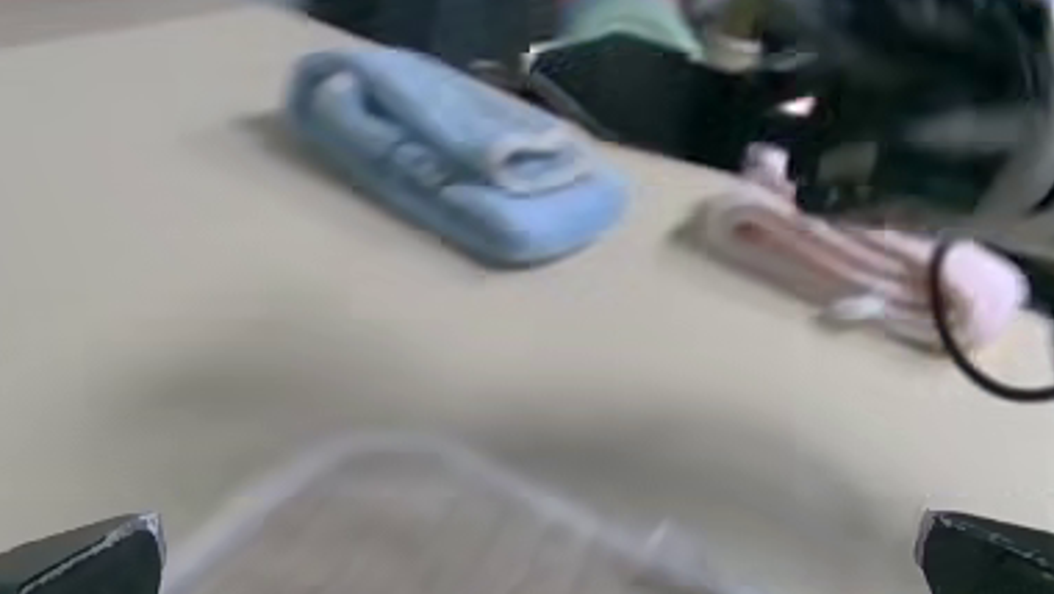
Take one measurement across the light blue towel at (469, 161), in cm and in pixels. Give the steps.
Actual span ≈ 17.7 cm
Edge pixels: (301, 65), (596, 235)
Span in pixels = √((596 − 301)² + (235 − 65)²) = 340 px
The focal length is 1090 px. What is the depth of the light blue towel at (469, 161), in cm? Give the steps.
Depth = focal length × actual span ÷ span in pixels = 1090 × 17.7 ÷ 340 = 56.7 cm
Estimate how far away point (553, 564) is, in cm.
26.6
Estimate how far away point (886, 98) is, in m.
0.278
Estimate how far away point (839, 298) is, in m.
0.588
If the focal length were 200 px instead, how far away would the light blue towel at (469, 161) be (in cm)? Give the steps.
Depth = focal length × actual span ÷ span in pixels = 200 × 17.7 ÷ 340 = 10.4 cm
